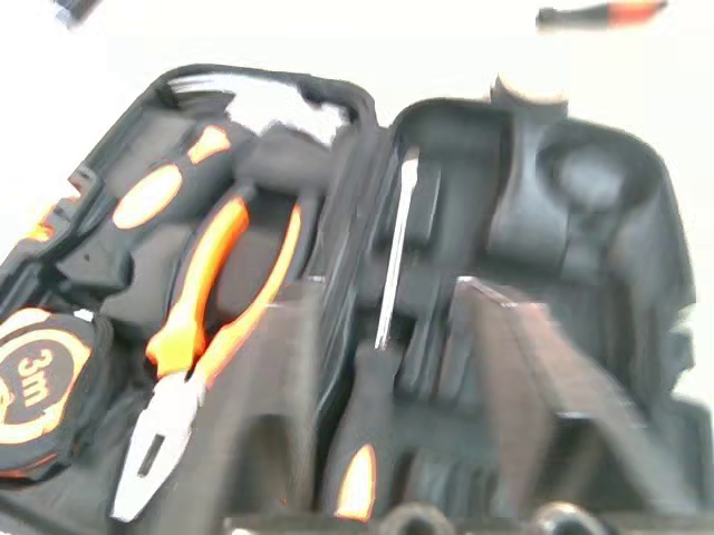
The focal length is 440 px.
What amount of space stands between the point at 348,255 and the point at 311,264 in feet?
0.053

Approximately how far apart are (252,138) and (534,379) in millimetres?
206

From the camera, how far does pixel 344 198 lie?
20.4 cm

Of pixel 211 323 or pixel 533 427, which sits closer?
pixel 533 427

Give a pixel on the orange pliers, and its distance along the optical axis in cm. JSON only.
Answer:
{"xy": [195, 334], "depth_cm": 17.5}

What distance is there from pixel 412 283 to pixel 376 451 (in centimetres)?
7.2

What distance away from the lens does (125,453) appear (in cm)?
15.1

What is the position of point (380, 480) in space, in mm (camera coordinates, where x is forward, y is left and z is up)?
(152, -8, -73)

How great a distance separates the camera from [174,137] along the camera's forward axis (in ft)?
0.771

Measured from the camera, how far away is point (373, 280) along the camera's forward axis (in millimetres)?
193

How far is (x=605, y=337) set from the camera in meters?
0.190

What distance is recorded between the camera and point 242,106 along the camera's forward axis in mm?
250

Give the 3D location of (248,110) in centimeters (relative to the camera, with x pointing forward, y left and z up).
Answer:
(24.8, 6.1, 8.9)

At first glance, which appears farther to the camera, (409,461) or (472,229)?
(472,229)

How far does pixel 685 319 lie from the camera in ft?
0.592

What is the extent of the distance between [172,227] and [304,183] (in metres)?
0.064

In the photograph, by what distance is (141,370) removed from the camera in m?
0.175

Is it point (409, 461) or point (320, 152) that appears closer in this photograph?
point (409, 461)
